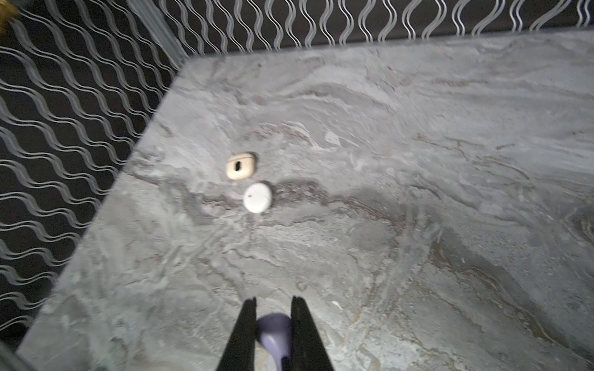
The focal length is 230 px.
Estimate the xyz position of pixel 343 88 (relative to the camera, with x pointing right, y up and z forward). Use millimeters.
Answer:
(88, 178, 460)

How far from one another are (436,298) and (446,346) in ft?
0.146

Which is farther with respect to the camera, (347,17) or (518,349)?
(347,17)

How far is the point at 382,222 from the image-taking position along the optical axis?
0.340m

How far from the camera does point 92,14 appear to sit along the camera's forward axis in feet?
1.507

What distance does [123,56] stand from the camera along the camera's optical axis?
534mm

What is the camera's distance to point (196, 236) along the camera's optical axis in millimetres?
391

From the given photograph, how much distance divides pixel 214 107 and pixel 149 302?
391 millimetres

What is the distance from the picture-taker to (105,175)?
0.530 meters

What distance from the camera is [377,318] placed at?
11.59 inches

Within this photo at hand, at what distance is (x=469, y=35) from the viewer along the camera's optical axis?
465 mm

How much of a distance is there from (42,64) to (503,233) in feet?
2.600

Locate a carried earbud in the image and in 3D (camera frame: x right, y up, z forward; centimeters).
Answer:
(275,332), at (-0.9, -5.1, 8.7)

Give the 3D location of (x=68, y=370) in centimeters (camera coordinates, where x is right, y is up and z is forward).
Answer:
(-36.6, -27.7, 33.7)

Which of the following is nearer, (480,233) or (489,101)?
(480,233)

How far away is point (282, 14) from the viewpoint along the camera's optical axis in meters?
0.520

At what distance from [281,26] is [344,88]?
23.4cm
